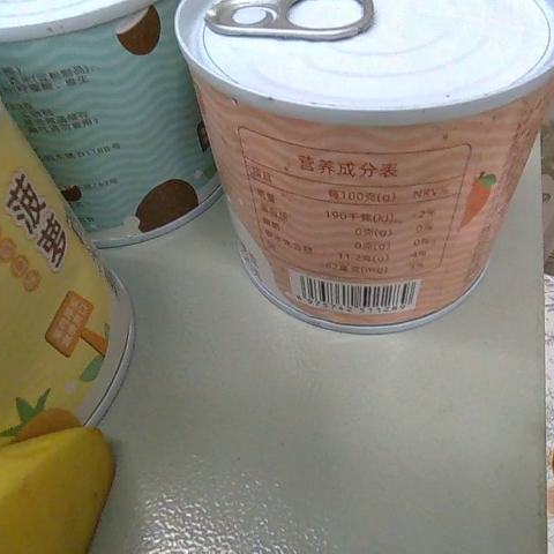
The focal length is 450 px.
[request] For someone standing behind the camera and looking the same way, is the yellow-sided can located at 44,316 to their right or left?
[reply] left
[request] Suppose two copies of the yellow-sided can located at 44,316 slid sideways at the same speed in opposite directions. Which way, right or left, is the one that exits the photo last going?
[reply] right
